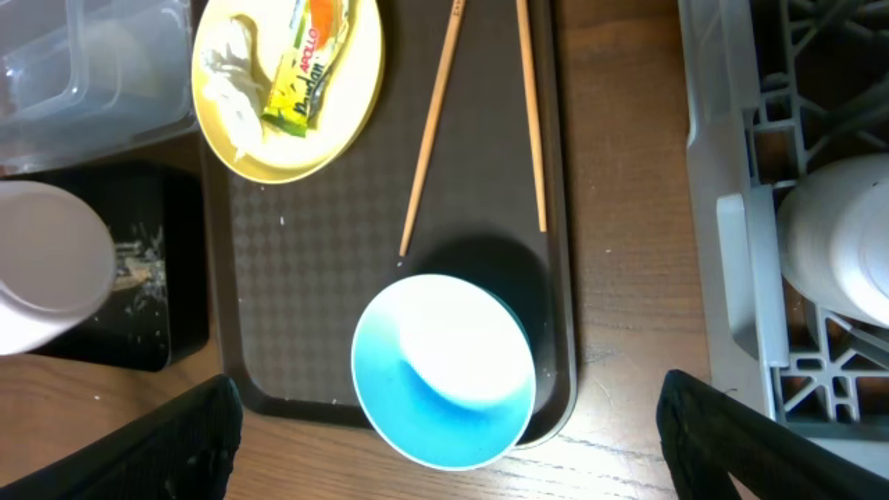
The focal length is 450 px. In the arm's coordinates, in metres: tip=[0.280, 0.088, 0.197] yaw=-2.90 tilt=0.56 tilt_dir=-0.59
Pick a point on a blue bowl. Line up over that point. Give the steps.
Blue bowl: pixel (452, 431)
Where the gripper would land: (568, 299)
Offset right in the picture ≈ -0.073 m
Offset up in the picture ≈ -0.090 m
Picture right, in the arm's axes = (cos(yaw), sin(yaw)) = (cos(-2.90), sin(-2.90)) = (-0.971, -0.239)
Picture up, in the arm's axes = (-sin(yaw), cos(yaw)) = (0.239, -0.971)
Move = offset right × picture right + offset up × picture up = -0.073 × (-0.971, -0.239) + (-0.090) × (0.239, -0.971) = (0.049, 0.105) m
Goal = tip + move = (0.280, 0.088) + (0.049, 0.105) = (0.329, 0.193) m
Distance to move = √(0.049² + 0.105²) = 0.116 m
Lined up already (within 0.02 m)? 0.116 ≥ 0.02, so no
